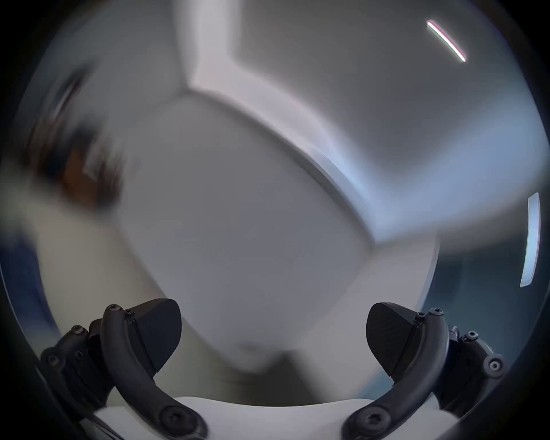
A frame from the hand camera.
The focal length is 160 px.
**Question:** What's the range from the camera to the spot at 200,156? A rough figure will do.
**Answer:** ~145 cm

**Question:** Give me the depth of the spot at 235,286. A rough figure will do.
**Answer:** ~125 cm

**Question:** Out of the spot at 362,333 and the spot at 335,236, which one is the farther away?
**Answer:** the spot at 335,236

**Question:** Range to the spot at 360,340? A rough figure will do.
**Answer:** ~87 cm

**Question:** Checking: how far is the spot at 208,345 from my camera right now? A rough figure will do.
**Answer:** ~105 cm

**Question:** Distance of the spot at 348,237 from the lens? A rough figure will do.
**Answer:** ~171 cm

